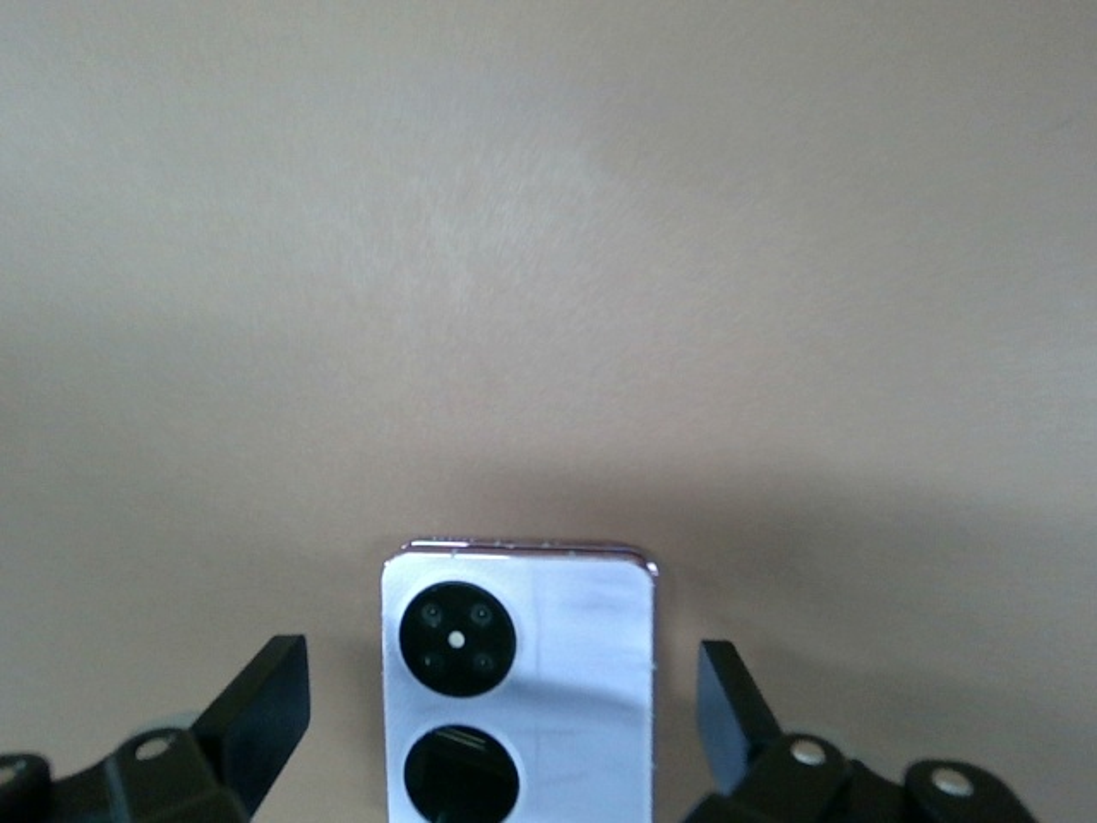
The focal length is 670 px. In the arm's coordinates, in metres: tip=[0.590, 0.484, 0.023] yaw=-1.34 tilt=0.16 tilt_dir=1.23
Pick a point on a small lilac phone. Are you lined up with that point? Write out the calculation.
Small lilac phone: at (520, 686)
Where the gripper would land: (516, 639)
Offset right in the picture ≈ 0.001 m
Offset up in the picture ≈ -0.014 m
Picture right, in the arm's axes = (cos(yaw), sin(yaw)) = (cos(-1.34), sin(-1.34)) = (0.229, -0.973)
Picture up, in the arm's axes = (-sin(yaw), cos(yaw)) = (0.973, 0.229)
Move = offset right · picture right + offset up · picture up = 0.001 · (0.229, -0.973) + (-0.014) · (0.973, 0.229) = (-0.013, -0.004) m
Target = tip + move = (0.590, 0.484) + (-0.013, -0.004) = (0.577, 0.480) m
Distance to move = √((-0.013)² + (-0.004)²) = 0.014 m
Lined up (within 0.02 m)? 0.014 < 0.02, so yes
